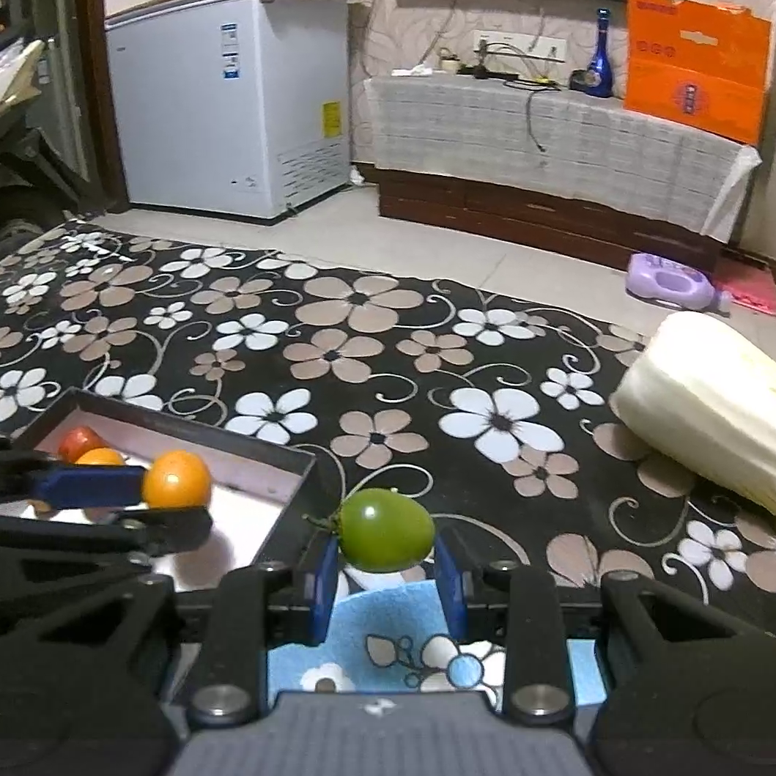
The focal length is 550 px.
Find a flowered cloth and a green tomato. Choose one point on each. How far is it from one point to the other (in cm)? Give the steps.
Flowered cloth: pixel (448, 394), depth ≈ 35.8 cm
Green tomato: pixel (388, 533), depth ≈ 14.3 cm
Offset in the image plane ≈ 6.0 cm
Depth offset = 35.8 − 14.3 = 21.5 cm
Total distance = √(offset in the image plane² + depth offset²) = √(6.0² + 21.5²) = 22.3 cm
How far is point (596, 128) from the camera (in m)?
1.32
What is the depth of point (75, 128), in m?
1.88
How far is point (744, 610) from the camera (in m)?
0.22
